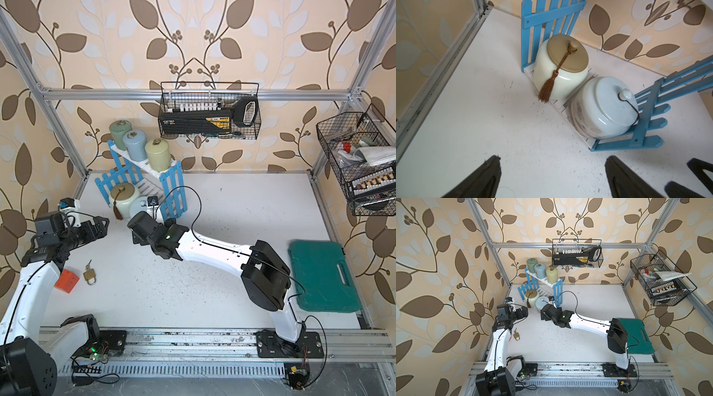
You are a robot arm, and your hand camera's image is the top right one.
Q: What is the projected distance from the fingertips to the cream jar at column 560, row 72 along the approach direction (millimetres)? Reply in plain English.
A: Looking down the gripper's axis, the fingertips are behind the cream jar at column 560, row 72 by 163 millimeters.
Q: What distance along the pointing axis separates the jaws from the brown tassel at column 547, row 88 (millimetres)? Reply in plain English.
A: Counting only the direction the gripper points, the brown tassel at column 547, row 88 is ahead of the jaw tips by 173 millimeters.
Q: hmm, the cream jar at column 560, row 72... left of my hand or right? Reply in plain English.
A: To bring the tool in line with the cream jar at column 560, row 72, nudge it right.
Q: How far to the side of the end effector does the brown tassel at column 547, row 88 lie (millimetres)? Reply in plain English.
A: Taken left-right from the claw, the brown tassel at column 547, row 88 is located 16 millimeters left.
